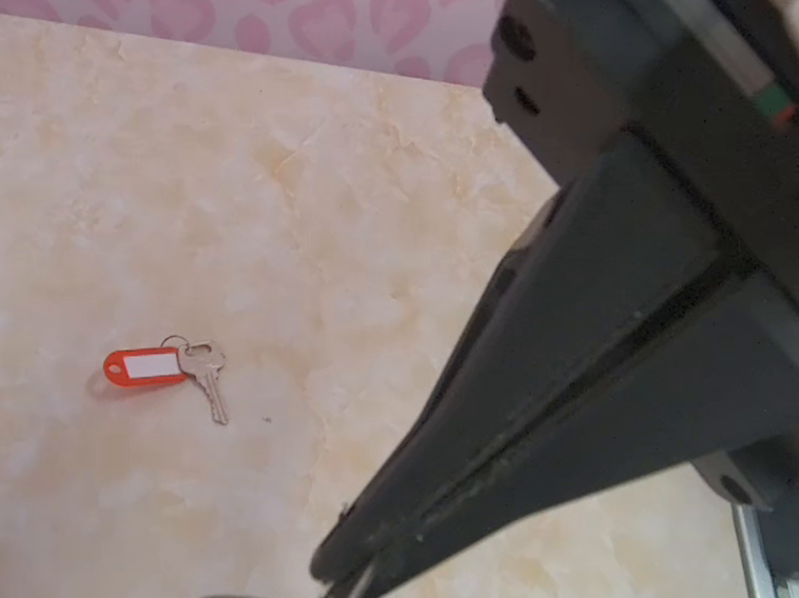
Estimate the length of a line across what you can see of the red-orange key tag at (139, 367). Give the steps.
Physical size ≈ 4.0 cm
Opposite edges: (103, 371), (179, 364)
Size in pixels = √((179 - 103)² + (371 - 364)²) = 76 px
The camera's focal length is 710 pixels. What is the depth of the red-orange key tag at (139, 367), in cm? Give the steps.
Depth = focal length × physical size / size in pixels = 710 × 4.0 / 76 = 37.4 cm
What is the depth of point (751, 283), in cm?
9.7
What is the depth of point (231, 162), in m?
0.51
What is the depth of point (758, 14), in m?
0.10
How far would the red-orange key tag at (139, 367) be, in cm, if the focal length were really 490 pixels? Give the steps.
Depth = focal length × physical size / size in pixels = 490 × 4.0 / 76 = 25.8 cm
